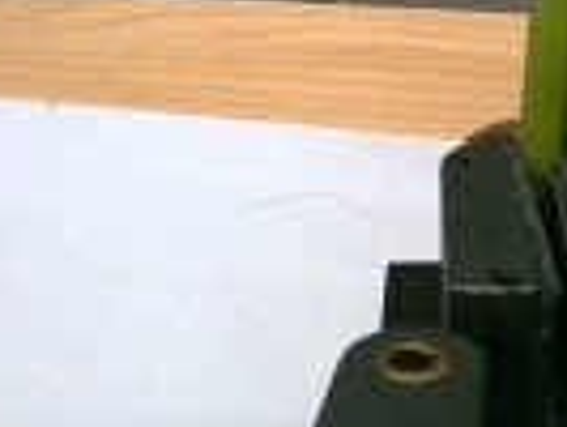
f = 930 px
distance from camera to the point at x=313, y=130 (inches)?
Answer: 10.8 inches
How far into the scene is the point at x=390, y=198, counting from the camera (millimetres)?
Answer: 246 millimetres
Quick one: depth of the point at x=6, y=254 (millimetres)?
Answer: 262 millimetres
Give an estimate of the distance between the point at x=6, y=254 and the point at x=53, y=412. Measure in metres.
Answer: 0.058 metres
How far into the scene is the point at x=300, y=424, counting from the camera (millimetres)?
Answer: 202 millimetres
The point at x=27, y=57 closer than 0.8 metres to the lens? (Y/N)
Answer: Y
